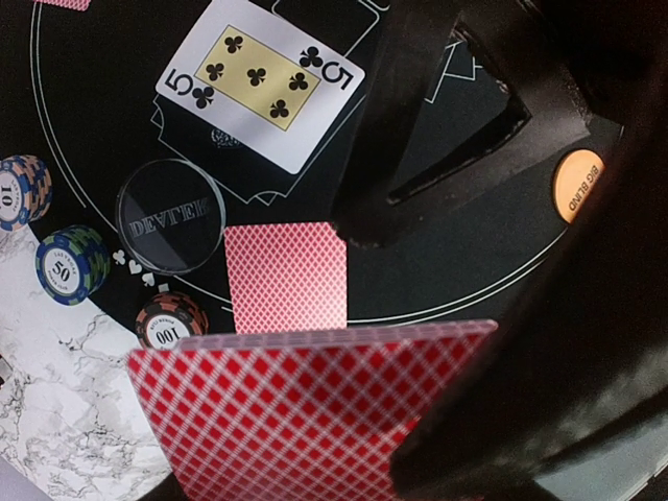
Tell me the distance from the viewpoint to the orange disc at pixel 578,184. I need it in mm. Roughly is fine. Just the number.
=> 182
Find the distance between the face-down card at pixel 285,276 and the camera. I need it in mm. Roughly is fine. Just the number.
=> 185
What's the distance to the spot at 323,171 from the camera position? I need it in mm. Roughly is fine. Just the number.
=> 171
